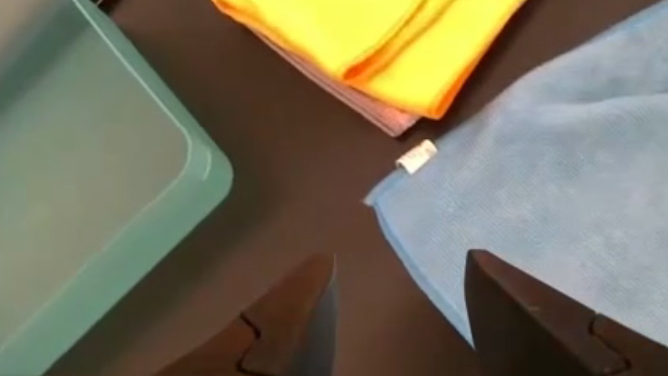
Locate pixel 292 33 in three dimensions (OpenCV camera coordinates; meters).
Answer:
(-0.022, -0.083, 0.272)

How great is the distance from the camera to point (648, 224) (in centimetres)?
24.8

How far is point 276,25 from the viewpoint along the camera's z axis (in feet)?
0.91

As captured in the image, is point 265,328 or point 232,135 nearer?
point 265,328

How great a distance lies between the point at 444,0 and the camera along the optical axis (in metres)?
0.28

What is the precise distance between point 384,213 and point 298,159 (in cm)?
6.3

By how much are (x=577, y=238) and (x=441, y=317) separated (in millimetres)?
82

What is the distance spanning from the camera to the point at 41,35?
1.134 feet

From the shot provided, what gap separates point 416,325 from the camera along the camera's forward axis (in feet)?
0.89

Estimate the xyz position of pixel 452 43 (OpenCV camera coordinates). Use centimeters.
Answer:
(6.4, -7.8, 26.9)

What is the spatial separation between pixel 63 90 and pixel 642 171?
367 millimetres

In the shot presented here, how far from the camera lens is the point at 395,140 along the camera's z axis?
0.29 meters

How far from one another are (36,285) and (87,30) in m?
0.18

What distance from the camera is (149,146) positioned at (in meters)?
0.33

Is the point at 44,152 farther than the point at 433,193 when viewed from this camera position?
Yes

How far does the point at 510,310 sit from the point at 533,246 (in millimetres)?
196

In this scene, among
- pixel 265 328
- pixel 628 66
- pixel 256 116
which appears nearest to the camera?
pixel 265 328

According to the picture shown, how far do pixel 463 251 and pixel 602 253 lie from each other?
0.229 feet

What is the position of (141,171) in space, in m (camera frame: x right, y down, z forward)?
(-0.123, -0.011, 0.331)

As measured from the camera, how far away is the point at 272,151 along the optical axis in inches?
12.29

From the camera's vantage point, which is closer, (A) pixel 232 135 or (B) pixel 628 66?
(B) pixel 628 66

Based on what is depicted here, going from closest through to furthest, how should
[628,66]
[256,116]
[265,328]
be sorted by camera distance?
[265,328]
[628,66]
[256,116]

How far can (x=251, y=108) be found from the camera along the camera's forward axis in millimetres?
321
